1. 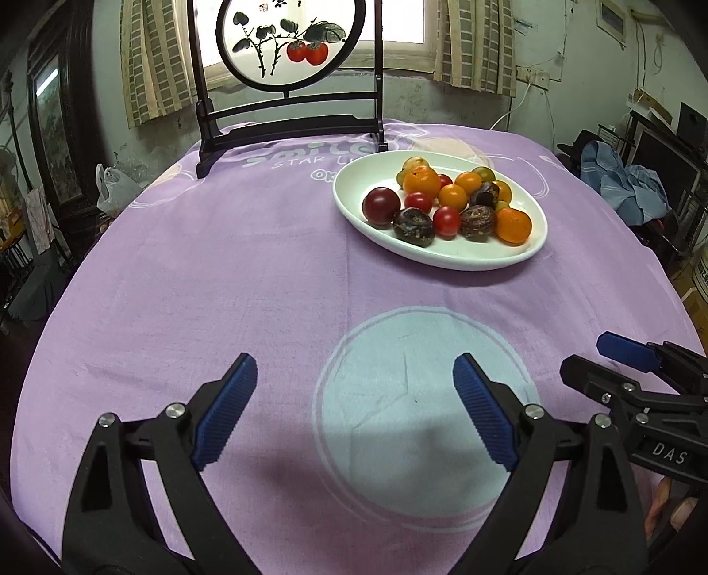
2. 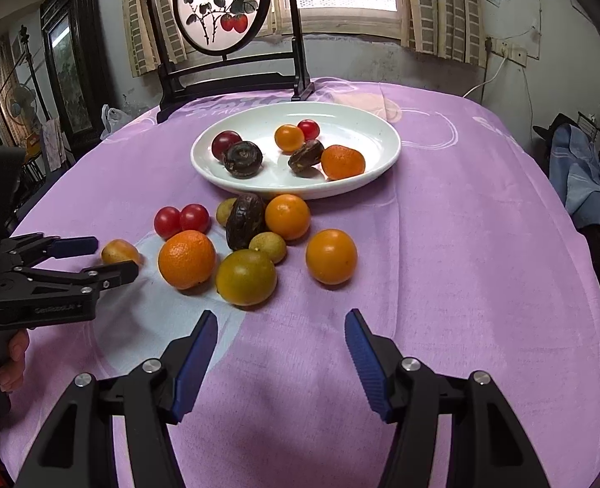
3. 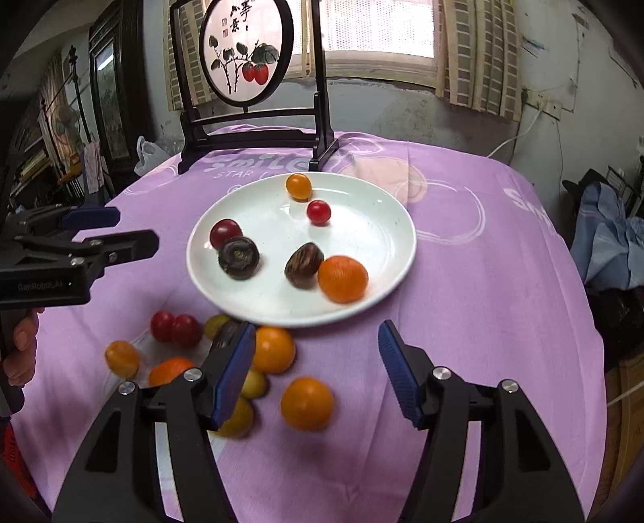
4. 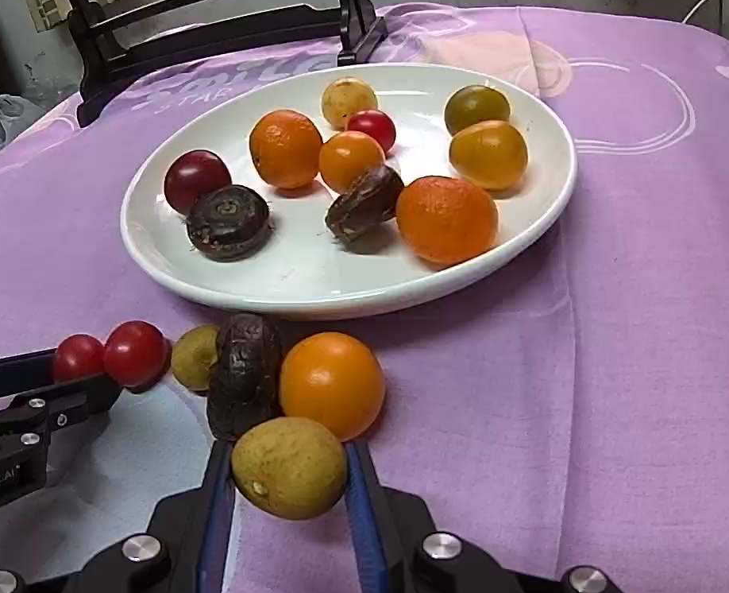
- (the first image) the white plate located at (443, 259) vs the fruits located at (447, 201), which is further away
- The fruits.
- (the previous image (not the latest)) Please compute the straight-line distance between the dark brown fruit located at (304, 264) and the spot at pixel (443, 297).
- 13.6cm.
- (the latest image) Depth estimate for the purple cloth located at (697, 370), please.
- 15.8cm.
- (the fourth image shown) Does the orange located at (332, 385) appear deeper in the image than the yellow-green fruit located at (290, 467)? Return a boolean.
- True
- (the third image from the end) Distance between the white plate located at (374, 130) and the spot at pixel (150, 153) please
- 36.0cm.
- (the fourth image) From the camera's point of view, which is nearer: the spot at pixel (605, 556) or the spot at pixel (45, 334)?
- The spot at pixel (605, 556).
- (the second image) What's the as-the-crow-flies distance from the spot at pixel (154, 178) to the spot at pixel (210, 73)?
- 107.3cm.
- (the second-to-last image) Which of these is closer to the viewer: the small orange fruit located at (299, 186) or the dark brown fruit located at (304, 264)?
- The dark brown fruit.
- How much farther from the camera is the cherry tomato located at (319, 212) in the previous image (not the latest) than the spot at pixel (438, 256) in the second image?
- 10.5cm.
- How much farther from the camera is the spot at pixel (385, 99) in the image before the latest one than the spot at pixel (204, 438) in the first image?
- 76.3cm.
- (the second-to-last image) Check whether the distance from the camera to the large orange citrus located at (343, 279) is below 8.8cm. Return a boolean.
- False
